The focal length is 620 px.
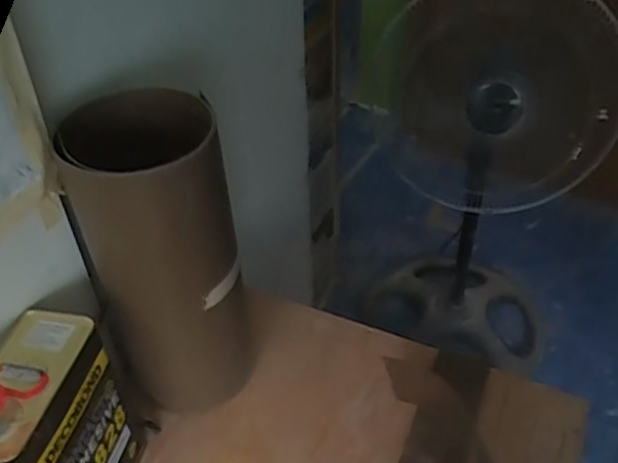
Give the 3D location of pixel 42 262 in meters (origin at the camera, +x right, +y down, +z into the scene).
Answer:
(-0.291, 0.034, 0.681)

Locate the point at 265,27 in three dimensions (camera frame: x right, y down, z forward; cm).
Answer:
(-8.5, -40.4, 123.1)

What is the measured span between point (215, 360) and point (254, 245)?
81.9 centimetres

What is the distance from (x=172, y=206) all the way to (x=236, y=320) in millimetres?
225

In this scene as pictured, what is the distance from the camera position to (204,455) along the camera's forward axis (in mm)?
804

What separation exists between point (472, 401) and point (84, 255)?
0.513 metres

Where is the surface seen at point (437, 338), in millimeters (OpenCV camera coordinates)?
(349, 292, 1699)

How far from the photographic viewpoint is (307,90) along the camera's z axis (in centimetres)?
128.2

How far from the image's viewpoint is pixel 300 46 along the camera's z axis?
1207 millimetres

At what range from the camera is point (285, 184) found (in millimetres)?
1466

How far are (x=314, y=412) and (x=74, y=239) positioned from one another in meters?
0.382

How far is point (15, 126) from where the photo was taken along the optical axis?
59.8 cm

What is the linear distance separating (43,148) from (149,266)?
0.173 metres

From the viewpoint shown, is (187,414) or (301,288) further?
(301,288)

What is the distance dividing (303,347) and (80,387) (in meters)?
0.342

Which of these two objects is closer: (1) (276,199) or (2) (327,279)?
(1) (276,199)

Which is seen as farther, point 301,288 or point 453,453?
point 301,288

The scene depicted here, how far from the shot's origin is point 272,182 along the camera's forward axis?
1.461m

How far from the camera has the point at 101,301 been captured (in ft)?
2.596

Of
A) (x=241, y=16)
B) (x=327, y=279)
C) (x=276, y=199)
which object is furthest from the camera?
(x=327, y=279)

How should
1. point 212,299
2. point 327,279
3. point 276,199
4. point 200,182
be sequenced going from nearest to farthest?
1. point 200,182
2. point 212,299
3. point 276,199
4. point 327,279

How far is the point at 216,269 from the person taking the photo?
2.438 feet

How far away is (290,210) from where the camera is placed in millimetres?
1532
